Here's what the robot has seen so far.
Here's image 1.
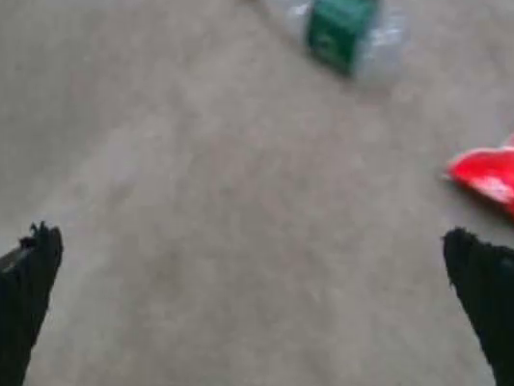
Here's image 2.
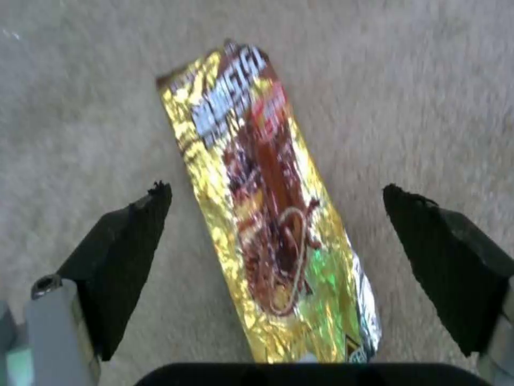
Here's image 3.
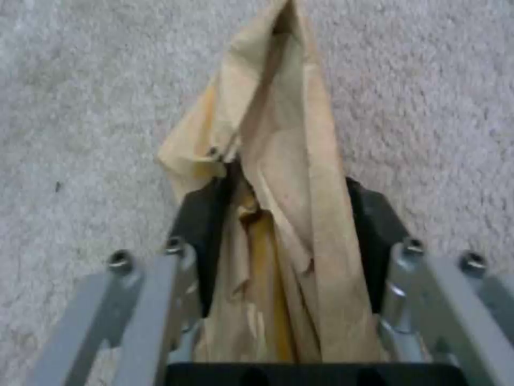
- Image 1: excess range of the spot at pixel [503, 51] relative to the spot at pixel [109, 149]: 12.0 centimetres
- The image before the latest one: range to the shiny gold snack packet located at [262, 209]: 15.2 centimetres
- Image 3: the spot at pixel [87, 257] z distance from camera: 12.8 centimetres
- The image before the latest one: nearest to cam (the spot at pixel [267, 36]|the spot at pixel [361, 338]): The spot at pixel [361, 338]
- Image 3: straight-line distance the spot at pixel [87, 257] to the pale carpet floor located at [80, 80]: 7.5 centimetres
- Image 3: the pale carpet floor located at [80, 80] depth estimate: 14.4 centimetres
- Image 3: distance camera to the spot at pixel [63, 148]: 13.9 centimetres
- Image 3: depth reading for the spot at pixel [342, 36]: 14.3 centimetres
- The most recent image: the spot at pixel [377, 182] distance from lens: 13.2 centimetres
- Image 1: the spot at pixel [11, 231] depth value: 37.9 centimetres
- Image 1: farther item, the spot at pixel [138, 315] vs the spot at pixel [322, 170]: The spot at pixel [322, 170]
